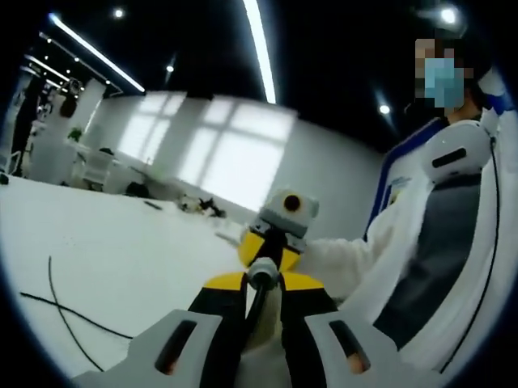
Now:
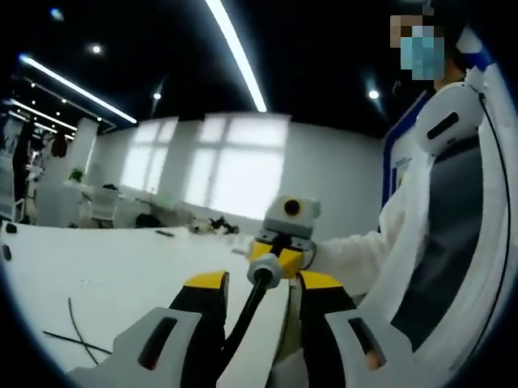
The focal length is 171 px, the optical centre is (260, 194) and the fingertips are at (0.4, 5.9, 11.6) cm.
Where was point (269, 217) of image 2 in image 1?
[267, 207]
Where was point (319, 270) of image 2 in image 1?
[302, 270]
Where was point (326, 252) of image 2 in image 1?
[313, 251]
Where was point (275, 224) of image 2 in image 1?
[272, 216]
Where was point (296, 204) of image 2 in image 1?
[297, 200]
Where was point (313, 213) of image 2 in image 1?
[311, 213]
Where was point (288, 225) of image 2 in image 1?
[285, 221]
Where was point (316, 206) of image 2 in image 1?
[315, 206]
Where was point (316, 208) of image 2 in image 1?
[315, 208]
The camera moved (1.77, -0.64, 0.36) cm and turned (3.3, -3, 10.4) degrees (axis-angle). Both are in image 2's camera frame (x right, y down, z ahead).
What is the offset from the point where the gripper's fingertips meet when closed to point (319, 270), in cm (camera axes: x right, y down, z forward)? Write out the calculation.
Match in image 1: (302, 270)
Lens distortion: too large to triangulate
Depth by eye: about 29.7 cm
Right of the camera: about 11.4 cm
Down from the camera: about 14.7 cm
From the fingertips = (right, down, depth) - fingertips = (11.4, 14.7, 29.7) - (0.4, 5.9, 11.6) = (11.0, 8.8, 18.1) cm
Between the fingers? no
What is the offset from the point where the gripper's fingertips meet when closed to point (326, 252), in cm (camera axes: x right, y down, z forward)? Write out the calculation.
Match in image 1: (313, 251)
Lens distortion: too large to triangulate
Depth by eye: about 30.5 cm
Right of the camera: about 12.9 cm
Down from the camera: about 11.3 cm
From the fingertips = (right, down, depth) - fingertips = (12.9, 11.3, 30.5) - (0.4, 5.9, 11.6) = (12.5, 5.4, 18.9) cm
Between the fingers? no
